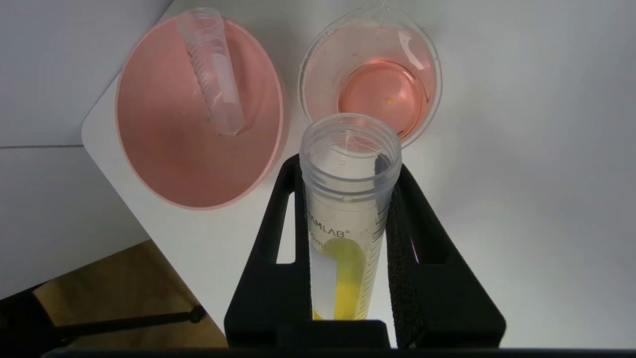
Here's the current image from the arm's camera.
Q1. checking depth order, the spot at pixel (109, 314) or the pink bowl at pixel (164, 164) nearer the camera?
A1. pink bowl at pixel (164, 164)

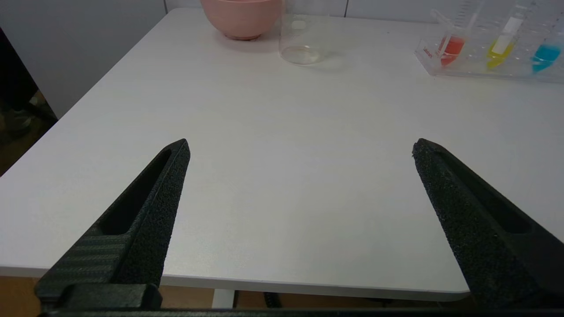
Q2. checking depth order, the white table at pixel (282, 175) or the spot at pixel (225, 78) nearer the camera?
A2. white table at pixel (282, 175)

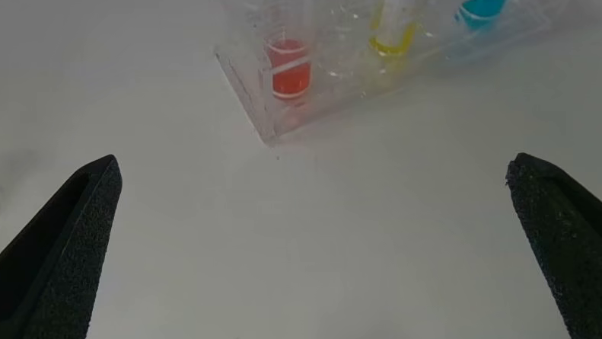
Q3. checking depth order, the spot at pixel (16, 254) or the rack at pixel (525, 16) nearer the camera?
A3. spot at pixel (16, 254)

